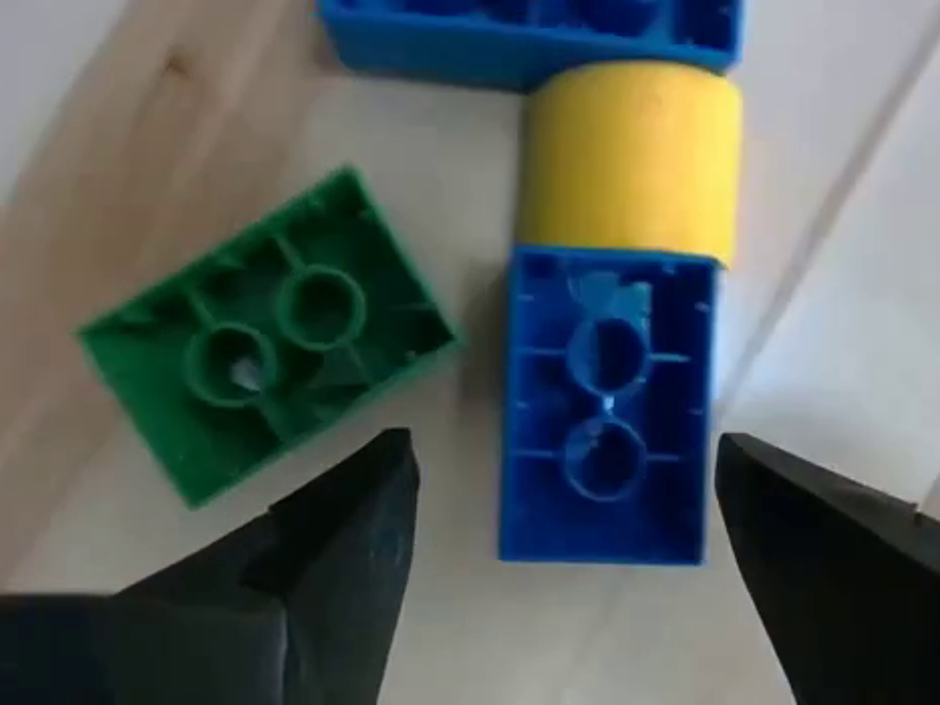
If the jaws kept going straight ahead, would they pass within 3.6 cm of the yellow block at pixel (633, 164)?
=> No.
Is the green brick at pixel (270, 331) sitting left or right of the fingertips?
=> left
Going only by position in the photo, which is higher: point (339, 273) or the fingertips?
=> Point (339, 273).
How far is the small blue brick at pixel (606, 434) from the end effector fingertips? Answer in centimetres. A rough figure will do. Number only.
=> 1
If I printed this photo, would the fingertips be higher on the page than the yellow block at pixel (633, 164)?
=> No.
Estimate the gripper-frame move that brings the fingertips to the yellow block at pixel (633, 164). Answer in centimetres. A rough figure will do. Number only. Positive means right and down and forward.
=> [1, -5, 1]
